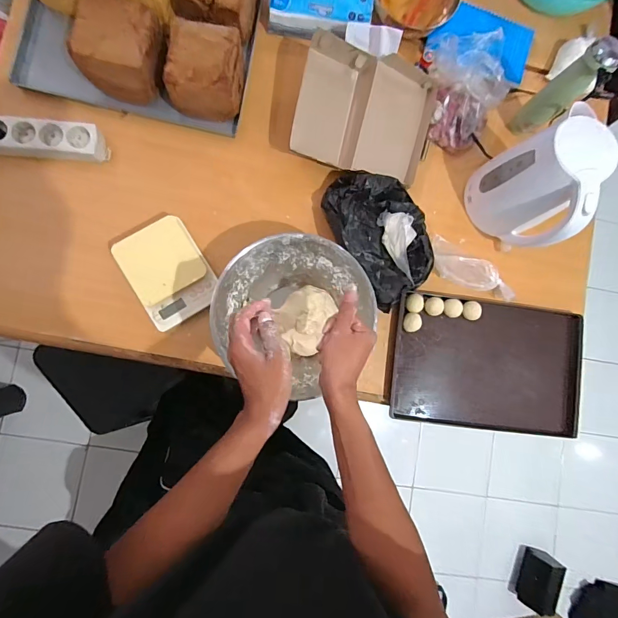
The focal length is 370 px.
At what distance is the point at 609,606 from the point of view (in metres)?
1.422

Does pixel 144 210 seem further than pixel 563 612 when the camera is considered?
No

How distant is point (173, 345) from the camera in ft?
2.255

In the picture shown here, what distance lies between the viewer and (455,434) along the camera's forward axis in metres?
1.463

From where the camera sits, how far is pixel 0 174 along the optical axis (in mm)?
631

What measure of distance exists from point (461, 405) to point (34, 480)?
4.519ft

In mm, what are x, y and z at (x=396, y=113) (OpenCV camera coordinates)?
(165, -368, 703)

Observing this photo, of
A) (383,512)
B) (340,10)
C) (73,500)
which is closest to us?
(383,512)

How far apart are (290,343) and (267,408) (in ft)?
0.778

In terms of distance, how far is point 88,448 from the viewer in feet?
4.223

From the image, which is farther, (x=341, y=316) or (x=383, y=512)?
(x=341, y=316)

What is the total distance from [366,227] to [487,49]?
39.9 cm

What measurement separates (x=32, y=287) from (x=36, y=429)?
89.9 cm

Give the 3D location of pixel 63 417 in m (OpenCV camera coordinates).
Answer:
(-0.843, 0.374, 1.279)

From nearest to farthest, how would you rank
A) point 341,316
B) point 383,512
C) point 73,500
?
point 383,512, point 341,316, point 73,500

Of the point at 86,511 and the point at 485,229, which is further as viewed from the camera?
the point at 86,511

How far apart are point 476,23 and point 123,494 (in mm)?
1345

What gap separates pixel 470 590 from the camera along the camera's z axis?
137.4 centimetres

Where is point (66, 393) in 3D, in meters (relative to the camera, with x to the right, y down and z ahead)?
(-0.587, 0.205, 0.901)

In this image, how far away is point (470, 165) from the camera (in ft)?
2.442

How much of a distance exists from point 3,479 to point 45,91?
1.234 m

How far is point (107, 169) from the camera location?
67.4cm

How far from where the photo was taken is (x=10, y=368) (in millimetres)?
1263
